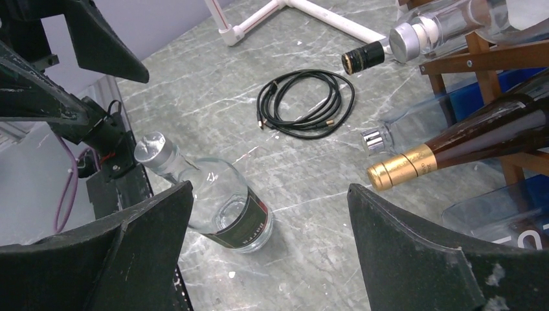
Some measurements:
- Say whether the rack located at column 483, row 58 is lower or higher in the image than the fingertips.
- higher
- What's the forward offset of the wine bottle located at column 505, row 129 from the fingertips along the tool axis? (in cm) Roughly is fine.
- ~10 cm
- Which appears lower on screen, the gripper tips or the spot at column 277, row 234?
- the spot at column 277, row 234
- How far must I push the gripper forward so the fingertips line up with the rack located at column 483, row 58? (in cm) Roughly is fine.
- ~18 cm
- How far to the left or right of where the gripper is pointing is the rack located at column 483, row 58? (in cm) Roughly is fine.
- right by 21 cm
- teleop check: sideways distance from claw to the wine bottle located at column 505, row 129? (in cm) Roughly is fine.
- right by 22 cm
